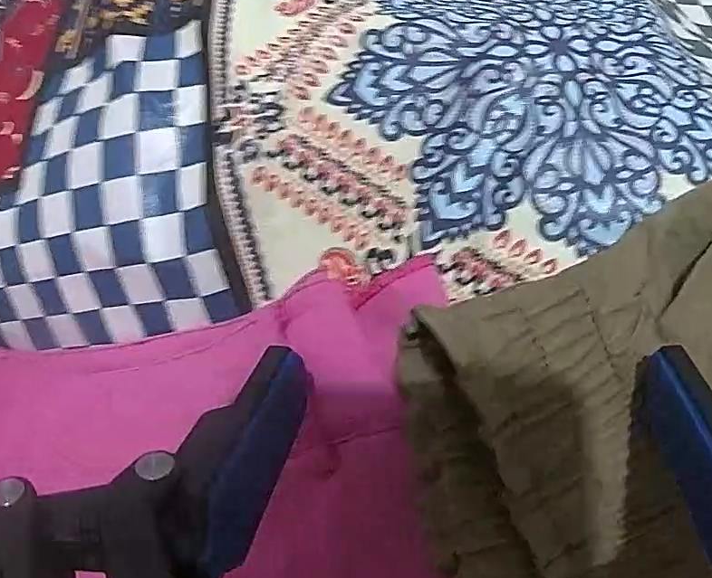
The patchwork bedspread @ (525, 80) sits 15 centimetres from the camera.
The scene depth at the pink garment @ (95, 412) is 18 centimetres.
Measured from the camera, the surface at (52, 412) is 18 centimetres away.
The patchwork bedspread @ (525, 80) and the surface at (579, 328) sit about 8 centimetres from each other.
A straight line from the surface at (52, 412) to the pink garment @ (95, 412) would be 2 centimetres long.
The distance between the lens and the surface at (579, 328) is 11 centimetres.
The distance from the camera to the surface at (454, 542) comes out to 11 centimetres.
